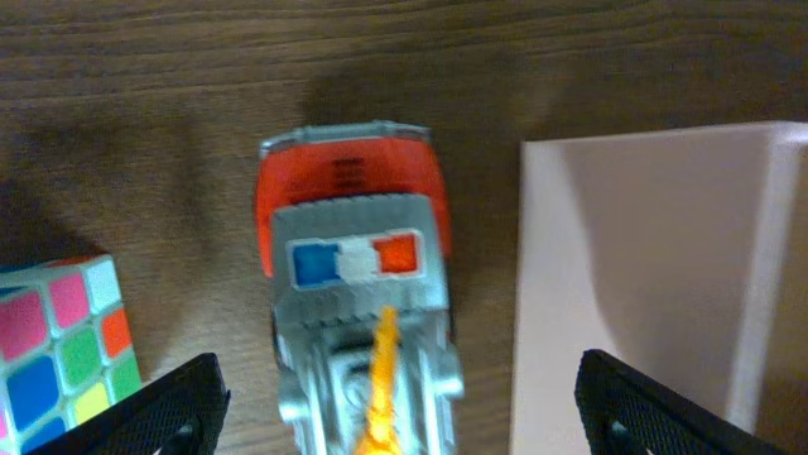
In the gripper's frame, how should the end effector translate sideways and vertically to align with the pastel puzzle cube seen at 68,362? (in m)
Left by 0.11 metres, then down by 0.02 metres.
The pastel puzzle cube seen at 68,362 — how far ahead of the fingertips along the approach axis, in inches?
1 inch.
